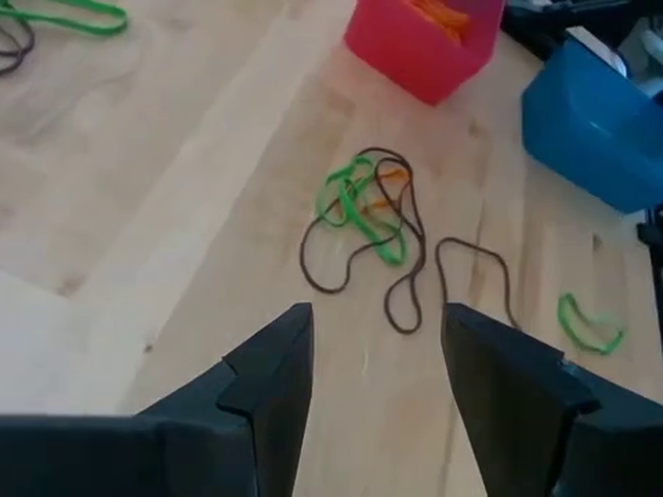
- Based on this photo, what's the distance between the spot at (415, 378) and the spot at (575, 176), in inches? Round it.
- 13 inches
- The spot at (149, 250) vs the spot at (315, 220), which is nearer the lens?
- the spot at (149, 250)
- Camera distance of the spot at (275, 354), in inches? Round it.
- 3 inches
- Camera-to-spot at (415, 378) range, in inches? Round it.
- 12 inches
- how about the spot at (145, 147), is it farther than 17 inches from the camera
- no
